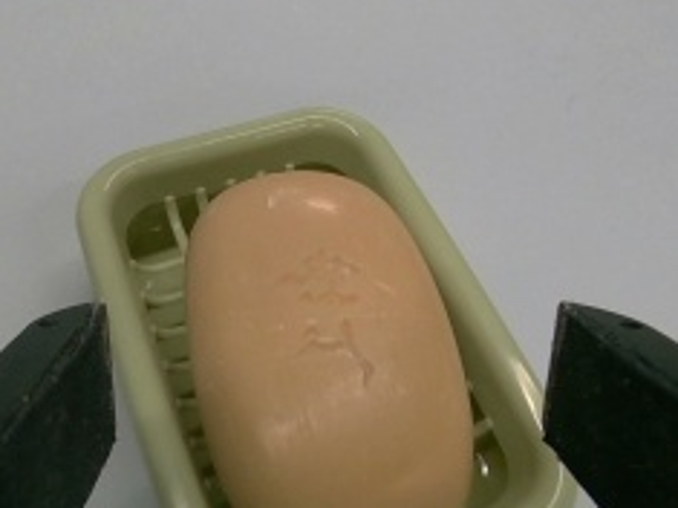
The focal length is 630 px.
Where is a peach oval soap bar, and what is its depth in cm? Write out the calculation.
Pixel: (324, 350)
Opposite edges: (199, 397), (451, 334)
Apparent span = √((451 - 199)² + (397 - 334)²) = 260 px
Real span ≈ 5.5 cm
Distance from the camera = focal length × real span / apparent span = 630 × 5.5 / 260 = 13.3 cm
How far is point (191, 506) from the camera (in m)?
0.122
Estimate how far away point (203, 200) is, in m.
0.174
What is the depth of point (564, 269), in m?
0.191
